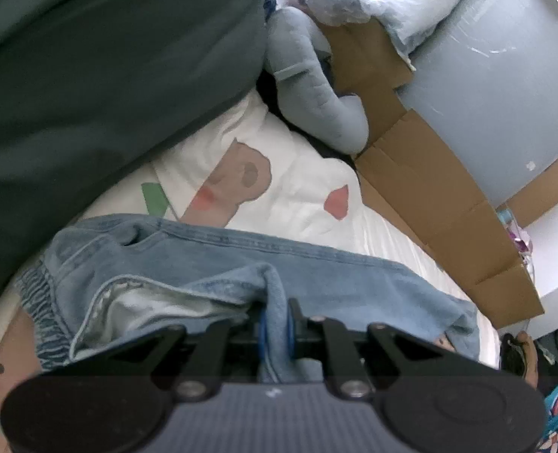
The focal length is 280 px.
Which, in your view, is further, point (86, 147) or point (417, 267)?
point (417, 267)

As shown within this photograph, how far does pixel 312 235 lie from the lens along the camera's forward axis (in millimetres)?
409

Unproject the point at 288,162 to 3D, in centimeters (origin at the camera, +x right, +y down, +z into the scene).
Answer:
(1.5, -9.5, 41.0)

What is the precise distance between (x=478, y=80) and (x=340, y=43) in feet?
1.06

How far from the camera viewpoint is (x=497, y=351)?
0.62 m

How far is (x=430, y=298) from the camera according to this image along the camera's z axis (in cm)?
47.3

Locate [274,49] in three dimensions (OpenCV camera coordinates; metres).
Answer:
(-0.006, -0.266, 0.356)

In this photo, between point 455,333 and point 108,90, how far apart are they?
0.73 m

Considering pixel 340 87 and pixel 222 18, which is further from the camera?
pixel 340 87

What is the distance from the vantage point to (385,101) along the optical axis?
1.798 feet

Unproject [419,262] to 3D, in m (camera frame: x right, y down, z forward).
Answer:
(0.328, 0.080, 0.586)

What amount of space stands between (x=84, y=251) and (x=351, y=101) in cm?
51.1

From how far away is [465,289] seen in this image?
67.0 cm

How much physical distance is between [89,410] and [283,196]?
37.0 centimetres

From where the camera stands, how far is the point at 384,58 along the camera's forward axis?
476 mm

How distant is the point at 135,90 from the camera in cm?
21.6

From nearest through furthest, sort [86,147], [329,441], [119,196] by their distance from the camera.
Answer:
[329,441] < [86,147] < [119,196]

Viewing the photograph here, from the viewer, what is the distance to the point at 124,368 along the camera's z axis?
60mm

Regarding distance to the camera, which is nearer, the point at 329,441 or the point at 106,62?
the point at 329,441

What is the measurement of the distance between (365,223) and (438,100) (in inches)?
13.63

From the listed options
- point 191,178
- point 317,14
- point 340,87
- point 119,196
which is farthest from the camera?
point 340,87

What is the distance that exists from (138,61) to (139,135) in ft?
0.28

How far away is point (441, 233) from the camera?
649 mm
